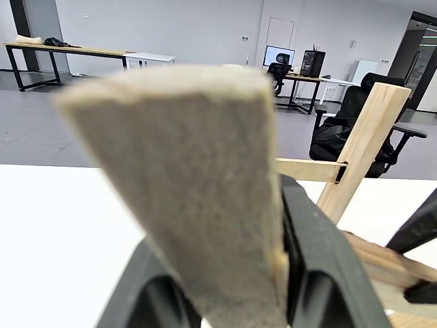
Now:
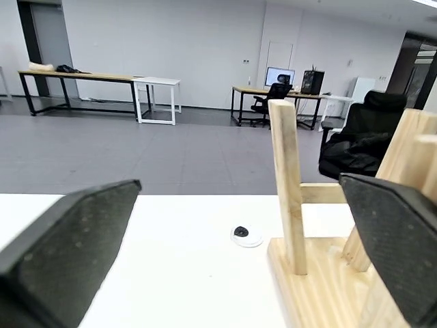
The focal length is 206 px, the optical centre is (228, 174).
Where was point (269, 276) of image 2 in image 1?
hidden
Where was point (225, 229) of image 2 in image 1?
hidden
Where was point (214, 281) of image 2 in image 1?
hidden
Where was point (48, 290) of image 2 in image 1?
on the gripper
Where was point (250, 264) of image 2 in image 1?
hidden
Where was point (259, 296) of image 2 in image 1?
hidden
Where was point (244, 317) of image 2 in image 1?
hidden
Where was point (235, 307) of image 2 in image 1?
hidden
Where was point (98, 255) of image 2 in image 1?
on the gripper
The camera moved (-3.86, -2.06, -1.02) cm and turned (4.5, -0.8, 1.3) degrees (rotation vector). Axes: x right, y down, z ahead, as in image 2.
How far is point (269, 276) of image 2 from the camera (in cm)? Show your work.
Same point in image 1: hidden, so can't triangulate
Estimated depth ≈ 31.6 cm
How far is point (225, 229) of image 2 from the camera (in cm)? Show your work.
Same point in image 1: hidden, so can't triangulate
Estimated depth ≈ 40.1 cm
